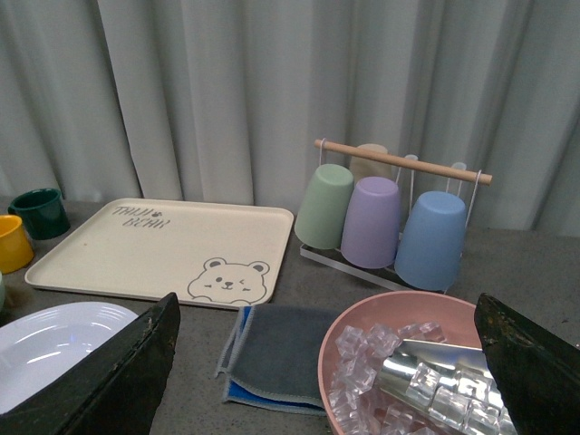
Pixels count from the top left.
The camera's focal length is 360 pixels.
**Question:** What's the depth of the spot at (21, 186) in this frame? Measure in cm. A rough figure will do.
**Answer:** 76 cm

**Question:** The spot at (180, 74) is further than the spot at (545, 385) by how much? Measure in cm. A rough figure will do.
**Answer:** 54 cm

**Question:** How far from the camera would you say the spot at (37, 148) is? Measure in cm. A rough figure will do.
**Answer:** 71 cm

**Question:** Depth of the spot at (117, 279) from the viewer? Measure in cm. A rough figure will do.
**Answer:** 55 cm

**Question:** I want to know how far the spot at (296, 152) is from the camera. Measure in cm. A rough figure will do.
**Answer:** 65 cm

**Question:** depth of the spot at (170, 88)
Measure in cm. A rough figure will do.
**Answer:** 63 cm

